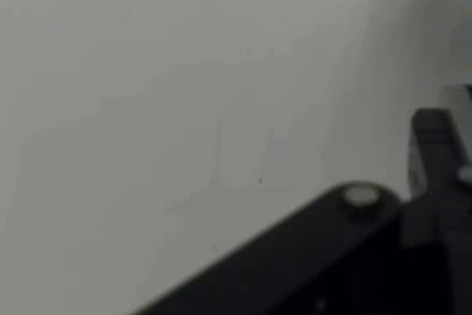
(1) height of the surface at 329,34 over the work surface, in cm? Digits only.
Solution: 0.0
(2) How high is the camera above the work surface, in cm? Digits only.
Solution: 23.3
